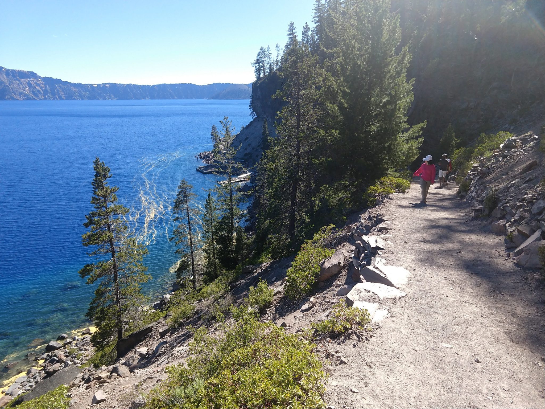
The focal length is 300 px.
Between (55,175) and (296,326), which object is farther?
(55,175)

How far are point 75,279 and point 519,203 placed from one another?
4083cm

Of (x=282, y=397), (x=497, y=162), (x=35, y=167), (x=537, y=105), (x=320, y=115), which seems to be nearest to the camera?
(x=282, y=397)

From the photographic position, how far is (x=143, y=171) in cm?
7288

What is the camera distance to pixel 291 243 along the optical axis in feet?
67.7

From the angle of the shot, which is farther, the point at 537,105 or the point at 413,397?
the point at 537,105

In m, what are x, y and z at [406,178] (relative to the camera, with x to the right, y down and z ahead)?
(9.31, -1.78, 20.56)

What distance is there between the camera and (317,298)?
340 inches

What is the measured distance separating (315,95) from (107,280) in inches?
781

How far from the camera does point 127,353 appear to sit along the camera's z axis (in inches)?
739

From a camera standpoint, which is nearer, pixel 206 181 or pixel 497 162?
pixel 497 162

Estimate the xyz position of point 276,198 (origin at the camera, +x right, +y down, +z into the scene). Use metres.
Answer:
(0.34, -0.46, 22.88)

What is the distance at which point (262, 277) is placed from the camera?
737 inches

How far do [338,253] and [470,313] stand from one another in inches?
173

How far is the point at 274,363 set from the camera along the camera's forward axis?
4.77 m

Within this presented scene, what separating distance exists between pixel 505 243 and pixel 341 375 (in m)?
6.75

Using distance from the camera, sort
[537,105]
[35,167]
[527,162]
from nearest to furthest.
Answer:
[527,162] < [537,105] < [35,167]

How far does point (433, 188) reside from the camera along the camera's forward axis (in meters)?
19.2

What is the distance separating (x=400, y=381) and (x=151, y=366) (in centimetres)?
1179

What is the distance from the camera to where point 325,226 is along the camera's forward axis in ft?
46.9

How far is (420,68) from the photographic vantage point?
39.1 meters

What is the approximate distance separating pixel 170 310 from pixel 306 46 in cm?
2144

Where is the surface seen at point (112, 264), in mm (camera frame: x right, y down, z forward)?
(-11364, 4260, 21062)
